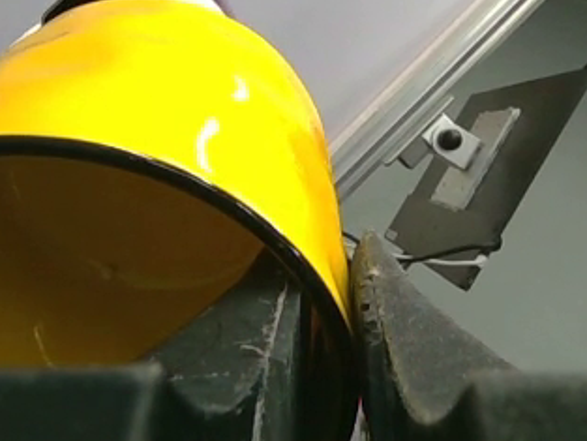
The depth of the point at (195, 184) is 0.102 m.
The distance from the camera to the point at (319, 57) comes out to 0.683 m.
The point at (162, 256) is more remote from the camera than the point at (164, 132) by 0.071 m.
